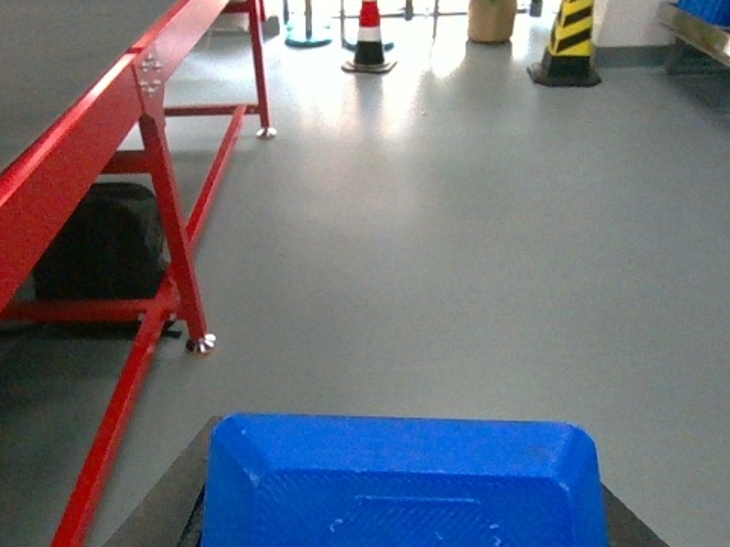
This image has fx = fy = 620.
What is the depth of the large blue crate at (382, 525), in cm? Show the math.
Physical span ~ 4.3 cm
Opposite edges: (204, 525), (604, 525)
Apparent span = 604 - 204 = 400 px
Depth = focal length * physical span / apparent span = 620 * 4.3 / 400 = 6.7 cm
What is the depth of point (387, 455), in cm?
6.4
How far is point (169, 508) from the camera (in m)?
0.074
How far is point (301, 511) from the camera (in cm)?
6.1
